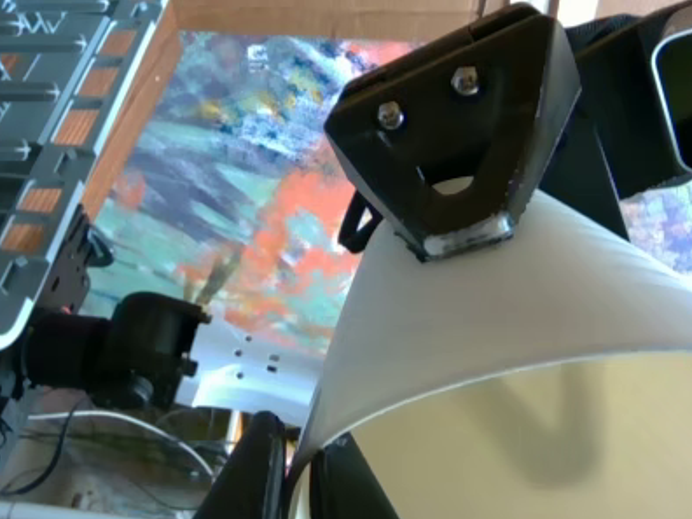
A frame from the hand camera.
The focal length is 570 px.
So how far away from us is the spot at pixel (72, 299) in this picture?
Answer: Relative to the camera, the spot at pixel (72, 299) sits at a depth of 52.4 centimeters.
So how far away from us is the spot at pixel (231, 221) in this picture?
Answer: Relative to the camera, the spot at pixel (231, 221) sits at a depth of 108.3 centimeters.
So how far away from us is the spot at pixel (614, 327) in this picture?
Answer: Relative to the camera, the spot at pixel (614, 327) sits at a depth of 7.4 centimeters.
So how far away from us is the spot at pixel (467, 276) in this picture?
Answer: Relative to the camera, the spot at pixel (467, 276) sits at a depth of 9.6 centimeters.
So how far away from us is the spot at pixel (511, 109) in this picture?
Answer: Relative to the camera, the spot at pixel (511, 109) sits at a depth of 12.3 centimeters.
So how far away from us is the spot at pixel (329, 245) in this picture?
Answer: Relative to the camera, the spot at pixel (329, 245) sits at a depth of 110.0 centimeters.
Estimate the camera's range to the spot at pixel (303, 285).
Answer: The distance between the lens and the spot at pixel (303, 285) is 121.4 centimeters.
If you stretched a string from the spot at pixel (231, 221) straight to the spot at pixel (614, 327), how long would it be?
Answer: Taking depth into account, the spot at pixel (231, 221) and the spot at pixel (614, 327) are 104.5 centimeters apart.
